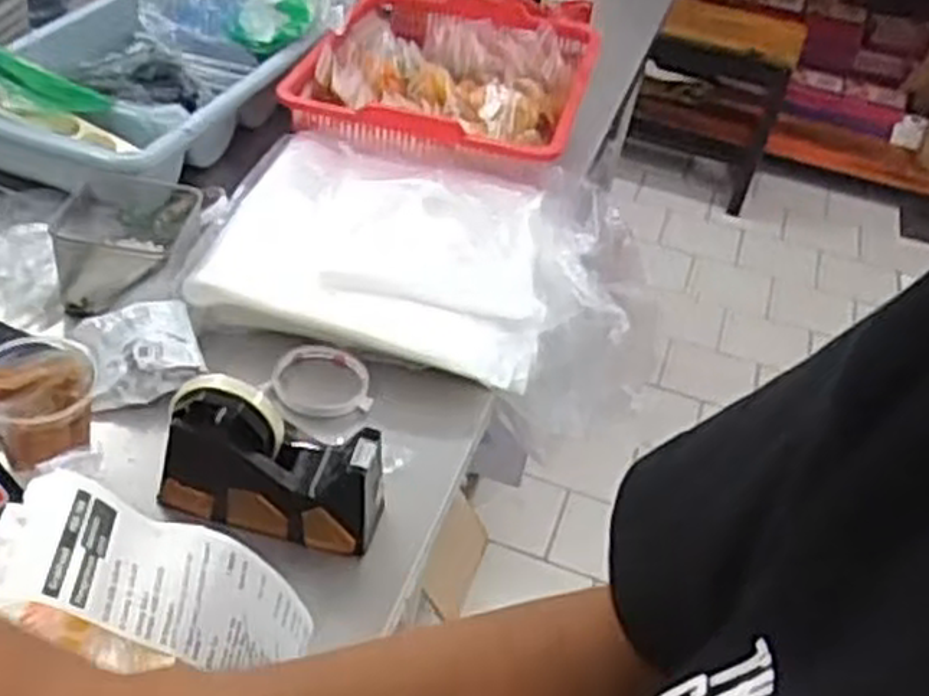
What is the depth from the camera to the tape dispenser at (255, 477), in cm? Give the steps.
Edges: (167, 437), (381, 491)
Physical size across the line of sight ≈ 16.0 cm
Apparent size = √((381 - 167)² + (491 - 437)²) = 221 px
Focal length ≈ 1020 px
Depth = focal length · physical size / apparent size = 1020 · 16.0 / 221 = 73.8 cm
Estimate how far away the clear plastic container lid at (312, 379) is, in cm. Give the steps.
Edges: (267, 382), (370, 382)
Physical size across the line of sight ≈ 8.9 cm
Apparent size = 370 - 267 = 103 px
Depth = focal length · physical size / apparent size = 1020 · 8.9 / 103 = 88.1 cm
